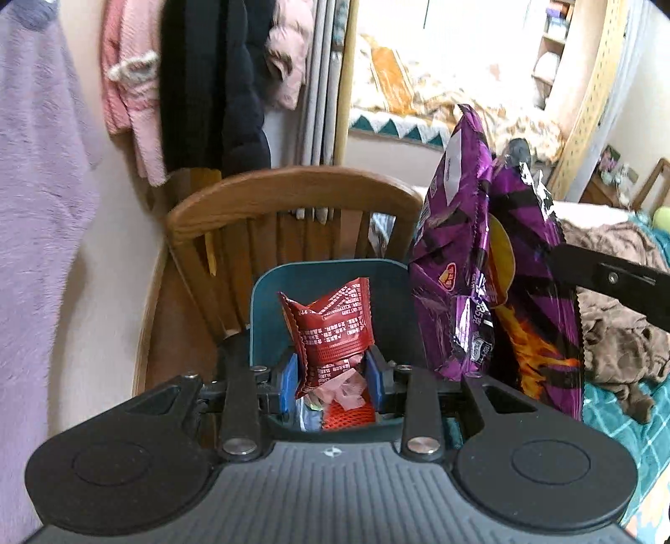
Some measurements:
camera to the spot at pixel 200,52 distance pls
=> 566 mm
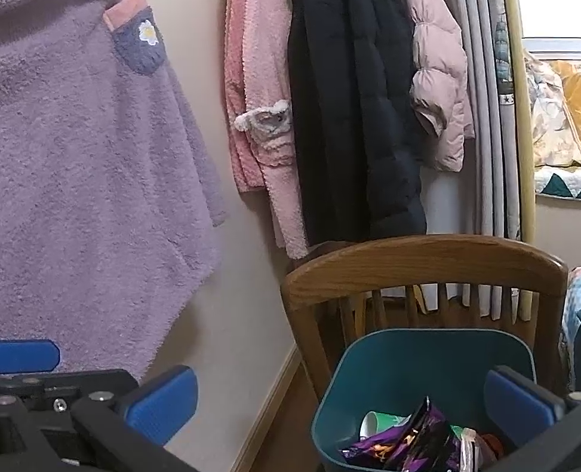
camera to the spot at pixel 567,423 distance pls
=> 67 mm
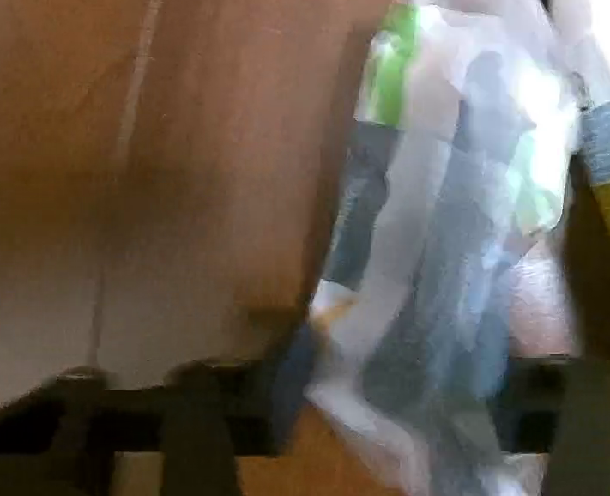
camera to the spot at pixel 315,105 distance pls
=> 162 mm
